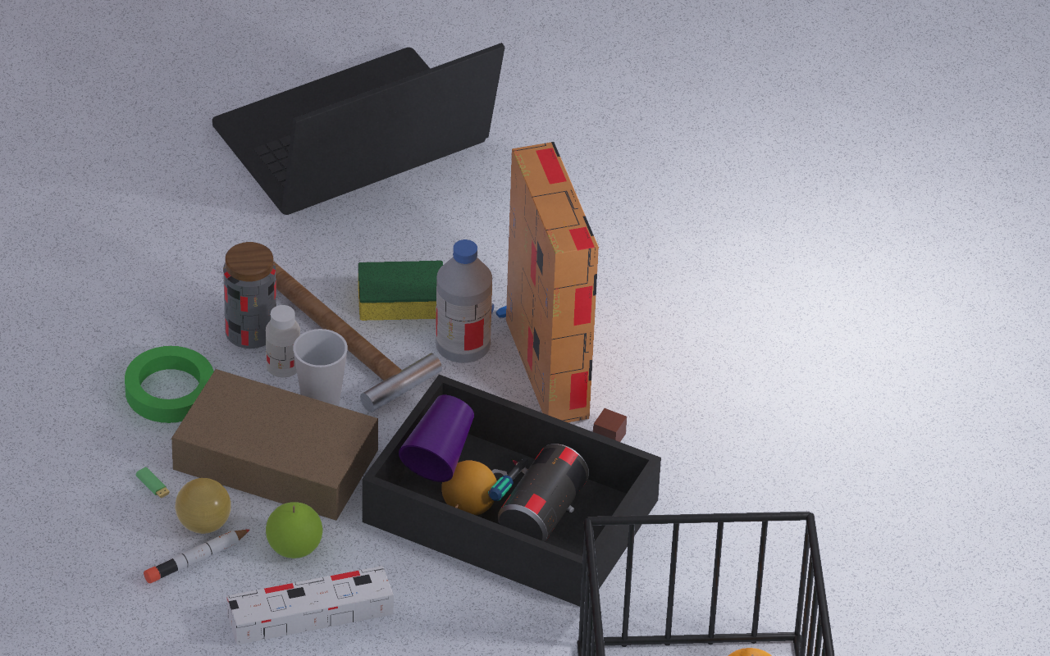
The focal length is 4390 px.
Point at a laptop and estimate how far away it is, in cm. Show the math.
Location: (362, 125)
Opposite edges: (246, 167), (499, 76)
Span in the image = √((499 − 246)² + (167 − 76)²) = 269 px
Physical span ≈ 35.3 cm
Depth = focal length × physical span / span in the image = 4390 × 35.3 / 269 = 576.1 cm
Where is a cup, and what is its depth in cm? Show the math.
Location: (321, 364)
Opposite edges: (312, 397), (323, 328)
Span in the image = √((323 − 312)² + (397 − 328)²) = 70 px
Physical span ≈ 8.6 cm
Depth = focal length × physical span / span in the image = 4390 × 8.6 / 70 = 539.3 cm
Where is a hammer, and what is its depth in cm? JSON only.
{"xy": [360, 347], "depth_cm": 546.5}
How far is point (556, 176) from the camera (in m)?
5.299
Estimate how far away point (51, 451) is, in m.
5.355
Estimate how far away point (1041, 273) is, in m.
5.628
